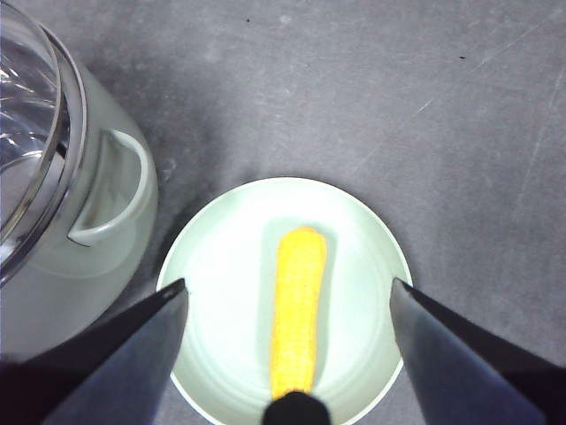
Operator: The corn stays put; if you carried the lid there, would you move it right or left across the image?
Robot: right
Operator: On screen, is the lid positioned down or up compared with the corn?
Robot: up
